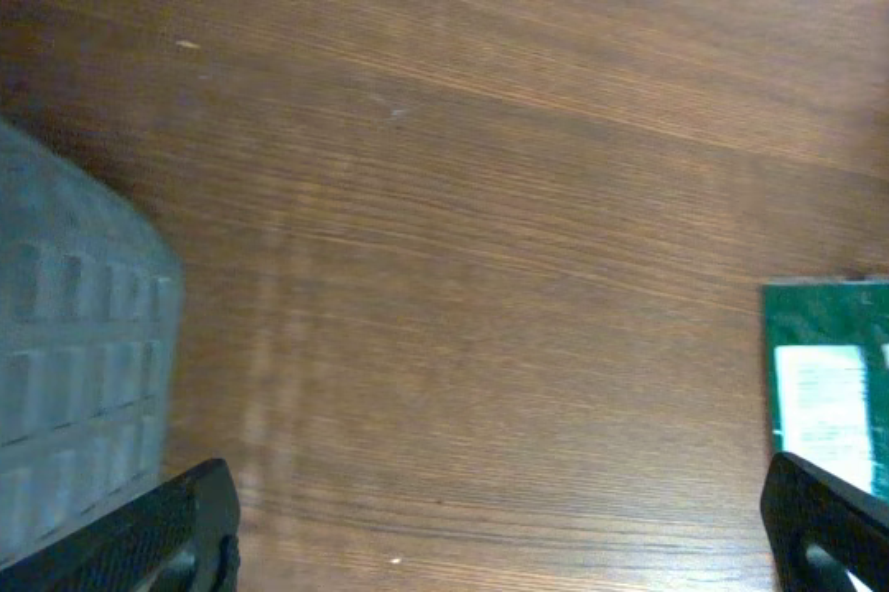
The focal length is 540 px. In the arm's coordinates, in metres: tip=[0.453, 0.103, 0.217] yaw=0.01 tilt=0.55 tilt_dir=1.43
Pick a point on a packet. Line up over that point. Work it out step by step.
Packet: at (866, 337)
Going straight down, the gripper lands at: (466, 385)
Gap right in the image ≈ 0.260 m
Gap up in the image ≈ 0.031 m
Image right, in the arm's axes = (cos(yaw), sin(yaw)) = (cos(0.01), sin(0.01)) = (1.000, 0.010)
Image up, in the arm's axes = (-sin(yaw), cos(yaw)) = (-0.010, 1.000)
Move = gap right · image right + gap up · image up = 0.260 · (1.000, 0.010) + 0.031 · (-0.010, 1.000) = (0.260, 0.034) m
Goal = tip + move = (0.453, 0.103) + (0.260, 0.034) = (0.713, 0.137) m
Distance to move = √(0.260² + 0.034²) = 0.262 m
Lined up before moving (within 0.02 m)? 0.262 ≥ 0.02, so no
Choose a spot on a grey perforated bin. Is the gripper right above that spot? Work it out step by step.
Grey perforated bin: at (79, 282)
Going straight down, the gripper lands at: (466, 385)
Gap right in the image ≈ -0.153 m
Gap up in the image ≈ 0.048 m
Image right, in the arm's axes = (cos(yaw), sin(yaw)) = (cos(0.01), sin(0.01)) = (1.000, 0.010)
Image up, in the arm's axes = (-sin(yaw), cos(yaw)) = (-0.010, 1.000)
Move = gap right · image right + gap up · image up = -0.153 · (1.000, 0.010) + 0.048 · (-0.010, 1.000) = (-0.153, 0.046) m
Goal = tip + move = (0.453, 0.103) + (-0.153, 0.046) = (0.300, 0.149) m
Distance to move = √((-0.153)² + 0.046²) = 0.160 m
Lined up (within 0.02 m)? 0.160 ≥ 0.02, so no
